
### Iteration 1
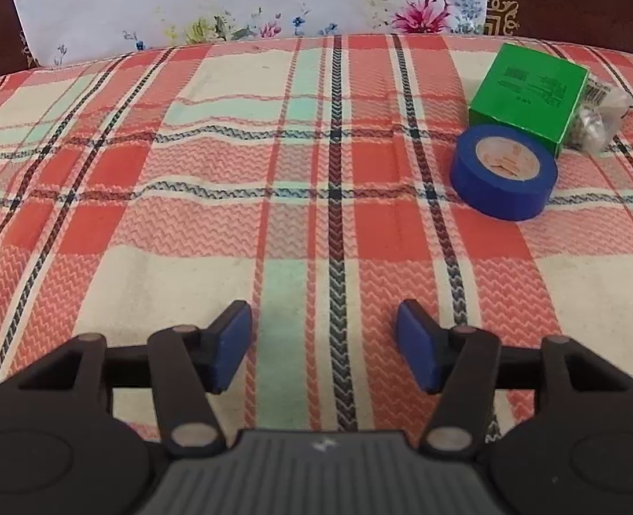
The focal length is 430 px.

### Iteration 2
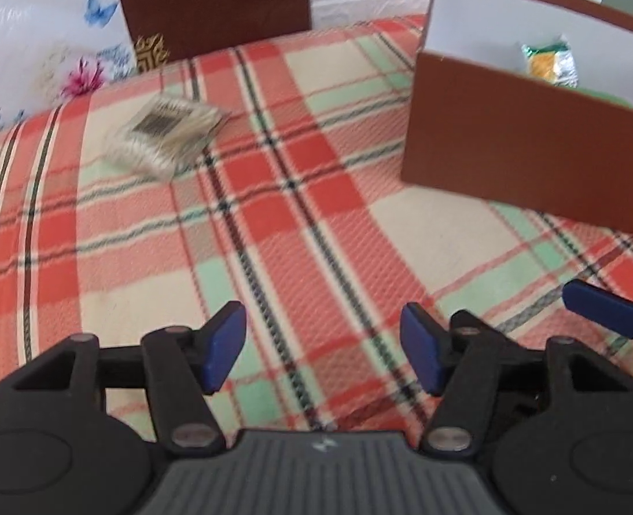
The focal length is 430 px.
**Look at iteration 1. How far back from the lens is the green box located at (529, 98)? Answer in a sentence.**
I'd estimate 213 mm.

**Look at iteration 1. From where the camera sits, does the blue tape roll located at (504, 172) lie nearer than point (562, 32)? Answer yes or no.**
Yes

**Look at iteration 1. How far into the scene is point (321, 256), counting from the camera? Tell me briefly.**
Around 182 mm.

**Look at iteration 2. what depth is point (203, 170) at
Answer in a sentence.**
That's 311 mm.

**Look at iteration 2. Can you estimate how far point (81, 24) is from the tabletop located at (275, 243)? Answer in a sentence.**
They're about 317 mm apart.

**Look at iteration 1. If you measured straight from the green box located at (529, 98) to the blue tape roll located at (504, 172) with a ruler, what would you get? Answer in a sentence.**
They're about 61 mm apart.

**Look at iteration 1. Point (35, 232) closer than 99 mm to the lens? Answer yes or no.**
No

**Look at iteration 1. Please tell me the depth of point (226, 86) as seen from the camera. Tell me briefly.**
Maybe 278 mm.

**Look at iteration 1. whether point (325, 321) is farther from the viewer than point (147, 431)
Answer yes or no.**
Yes

